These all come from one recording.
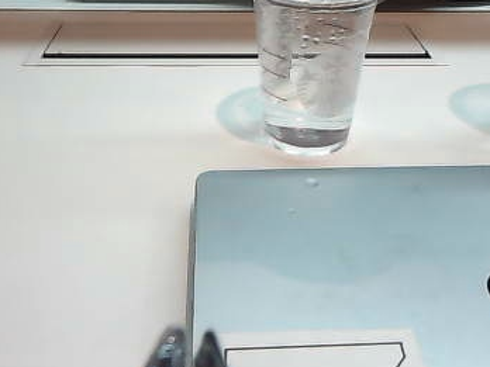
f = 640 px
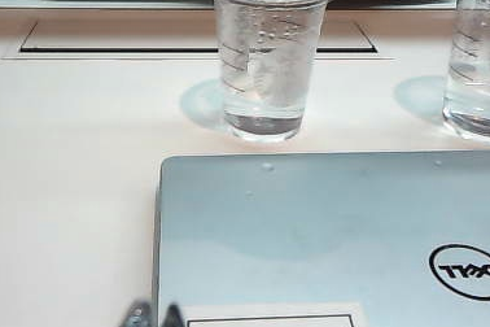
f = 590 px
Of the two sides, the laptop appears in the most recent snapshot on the right.
